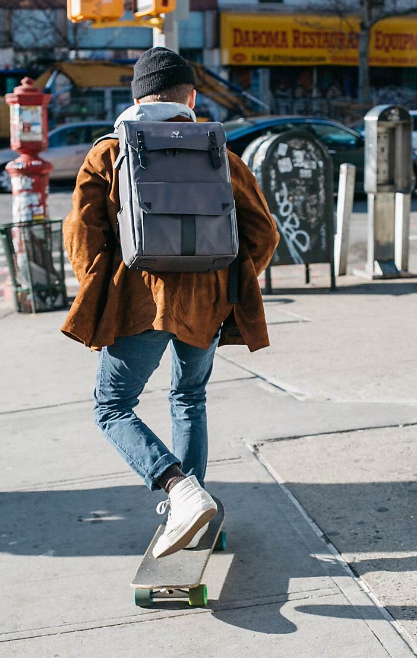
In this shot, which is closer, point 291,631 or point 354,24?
point 291,631

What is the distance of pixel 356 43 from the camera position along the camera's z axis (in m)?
35.6

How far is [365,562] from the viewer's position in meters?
3.60

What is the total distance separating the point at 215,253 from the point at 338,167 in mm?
13880

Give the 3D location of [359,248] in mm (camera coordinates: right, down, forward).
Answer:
(1811, -960, 12298)

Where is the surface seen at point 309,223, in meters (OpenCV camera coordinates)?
(0.91, -0.96, 9.33)

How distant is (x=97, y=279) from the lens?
3.43 m

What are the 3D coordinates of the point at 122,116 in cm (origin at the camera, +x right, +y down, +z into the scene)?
(-29, -71, 342)

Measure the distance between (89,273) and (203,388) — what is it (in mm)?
621

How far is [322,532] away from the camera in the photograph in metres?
3.86

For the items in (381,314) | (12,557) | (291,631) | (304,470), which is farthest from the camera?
(381,314)

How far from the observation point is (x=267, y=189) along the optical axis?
9211mm

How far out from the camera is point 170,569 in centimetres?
338

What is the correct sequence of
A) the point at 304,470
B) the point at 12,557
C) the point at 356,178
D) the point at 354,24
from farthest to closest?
the point at 354,24, the point at 356,178, the point at 304,470, the point at 12,557

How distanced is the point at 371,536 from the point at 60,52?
3155cm

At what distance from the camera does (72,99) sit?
2464 cm

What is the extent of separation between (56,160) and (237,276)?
16.4m

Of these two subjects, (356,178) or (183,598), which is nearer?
(183,598)

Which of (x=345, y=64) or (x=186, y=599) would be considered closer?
(x=186, y=599)

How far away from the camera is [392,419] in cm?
519

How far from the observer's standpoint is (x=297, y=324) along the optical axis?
781 cm

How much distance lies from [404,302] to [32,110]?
3.58 m

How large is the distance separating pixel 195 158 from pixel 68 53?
102ft
